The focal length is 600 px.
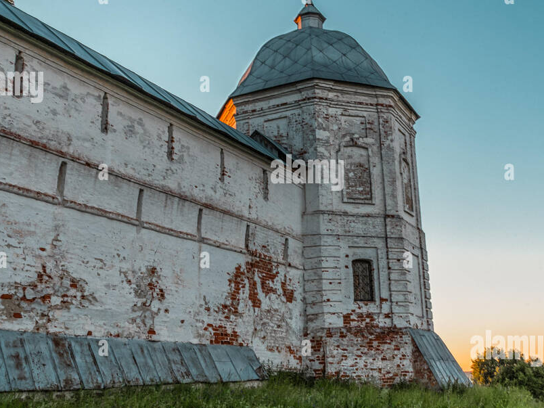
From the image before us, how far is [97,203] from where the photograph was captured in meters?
10.3

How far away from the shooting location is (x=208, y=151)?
521 inches

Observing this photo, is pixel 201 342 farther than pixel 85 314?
Yes

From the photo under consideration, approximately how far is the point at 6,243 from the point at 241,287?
220 inches

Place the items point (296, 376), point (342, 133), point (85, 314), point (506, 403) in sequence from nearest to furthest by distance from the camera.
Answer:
point (85, 314) → point (506, 403) → point (296, 376) → point (342, 133)

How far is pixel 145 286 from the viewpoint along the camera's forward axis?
35.6ft

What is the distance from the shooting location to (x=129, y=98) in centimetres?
1147

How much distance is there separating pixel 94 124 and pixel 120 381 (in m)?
4.35

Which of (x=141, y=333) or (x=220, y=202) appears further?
(x=220, y=202)

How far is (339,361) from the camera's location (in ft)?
48.1

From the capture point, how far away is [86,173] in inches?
402

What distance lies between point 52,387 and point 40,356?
0.51 meters

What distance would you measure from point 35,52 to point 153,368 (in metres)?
5.46

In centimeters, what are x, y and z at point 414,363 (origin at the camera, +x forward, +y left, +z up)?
(1483, -355, -396)

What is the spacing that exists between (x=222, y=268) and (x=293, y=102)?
20.5ft

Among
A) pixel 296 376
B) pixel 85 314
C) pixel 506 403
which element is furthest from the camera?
pixel 296 376

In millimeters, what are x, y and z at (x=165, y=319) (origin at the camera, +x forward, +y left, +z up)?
(11086, 1929, -2090)

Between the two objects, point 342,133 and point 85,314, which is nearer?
point 85,314

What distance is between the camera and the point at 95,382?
352 inches

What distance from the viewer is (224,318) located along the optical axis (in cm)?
1252

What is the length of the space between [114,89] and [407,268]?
893cm

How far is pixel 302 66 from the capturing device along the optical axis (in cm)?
1762

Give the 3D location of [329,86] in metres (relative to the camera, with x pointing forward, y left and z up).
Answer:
(16.85, -1.63, 3.29)
